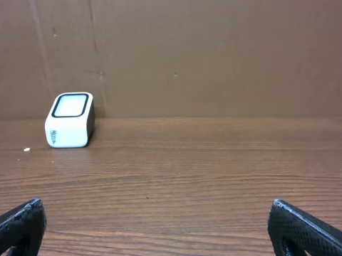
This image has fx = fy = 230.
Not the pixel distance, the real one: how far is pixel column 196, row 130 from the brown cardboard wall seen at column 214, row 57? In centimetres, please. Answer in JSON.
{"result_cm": 18.7}

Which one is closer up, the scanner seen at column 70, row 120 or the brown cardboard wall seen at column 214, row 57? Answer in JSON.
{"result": "scanner"}

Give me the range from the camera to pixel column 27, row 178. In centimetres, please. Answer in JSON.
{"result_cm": 39.8}

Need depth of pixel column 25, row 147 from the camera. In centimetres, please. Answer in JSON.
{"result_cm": 49.2}

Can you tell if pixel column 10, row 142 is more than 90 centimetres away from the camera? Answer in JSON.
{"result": false}

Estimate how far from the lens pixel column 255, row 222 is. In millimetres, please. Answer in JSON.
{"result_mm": 318}

